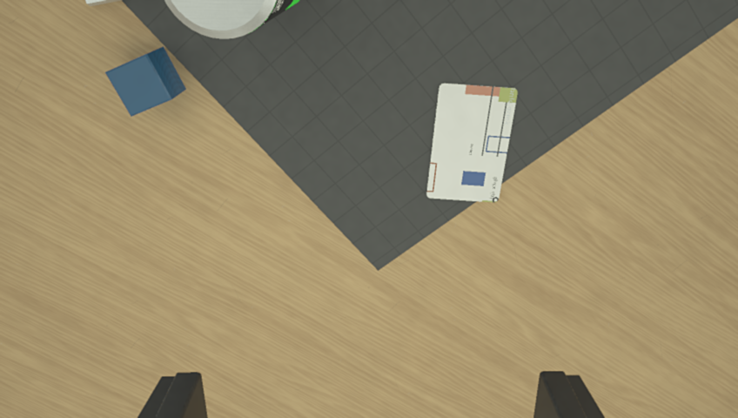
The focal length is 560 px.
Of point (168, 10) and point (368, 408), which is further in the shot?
point (368, 408)

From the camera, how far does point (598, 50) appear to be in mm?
373

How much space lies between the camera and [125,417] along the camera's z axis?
523 mm

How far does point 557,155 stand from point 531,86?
5.6 cm

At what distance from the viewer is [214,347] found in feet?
1.595

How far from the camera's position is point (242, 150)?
1.342 ft

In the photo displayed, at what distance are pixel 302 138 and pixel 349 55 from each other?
68mm

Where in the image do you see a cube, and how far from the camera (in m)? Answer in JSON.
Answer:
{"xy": [146, 81], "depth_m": 0.358}

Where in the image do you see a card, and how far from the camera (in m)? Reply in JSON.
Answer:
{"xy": [470, 142], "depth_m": 0.401}

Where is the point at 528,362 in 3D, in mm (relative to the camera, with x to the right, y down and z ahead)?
(138, 133, 485)

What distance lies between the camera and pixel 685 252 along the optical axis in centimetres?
43.6

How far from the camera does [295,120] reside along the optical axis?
15.68 inches

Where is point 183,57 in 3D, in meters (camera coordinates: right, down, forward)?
(-0.127, -0.103, 0.382)

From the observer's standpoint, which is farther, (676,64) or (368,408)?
(368,408)

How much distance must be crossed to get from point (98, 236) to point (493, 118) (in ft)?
1.039

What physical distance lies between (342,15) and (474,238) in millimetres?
192

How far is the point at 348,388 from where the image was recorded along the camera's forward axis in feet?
1.647

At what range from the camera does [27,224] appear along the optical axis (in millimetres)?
439

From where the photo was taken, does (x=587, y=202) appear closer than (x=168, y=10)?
No
